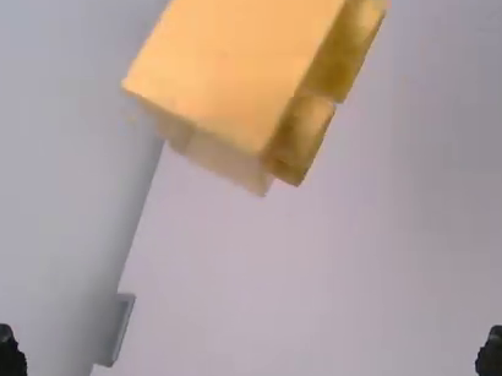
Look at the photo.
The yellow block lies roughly 6 centimetres from the fingertips.
